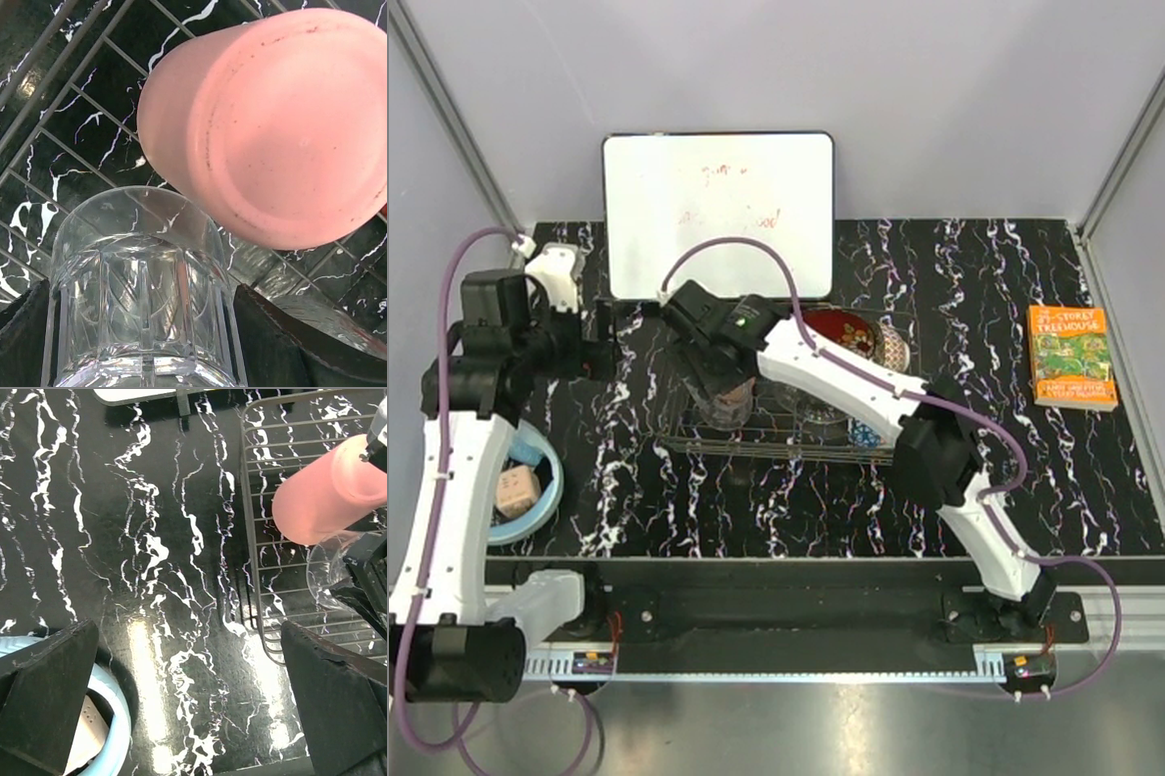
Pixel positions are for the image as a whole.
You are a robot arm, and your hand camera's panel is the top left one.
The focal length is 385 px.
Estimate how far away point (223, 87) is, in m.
0.092
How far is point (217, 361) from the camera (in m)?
0.113
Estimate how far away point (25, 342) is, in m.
0.098
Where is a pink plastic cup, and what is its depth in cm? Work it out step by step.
Location: (284, 118)
Endpoints: (253, 20), (314, 246)
Size in pixels = √((314 − 253)² + (246 − 20)²) = 234 px
Real size ≈ 6.0 cm
Distance from the camera = focal length × real size / size in pixels = 385 × 6.0 / 234 = 9.9 cm
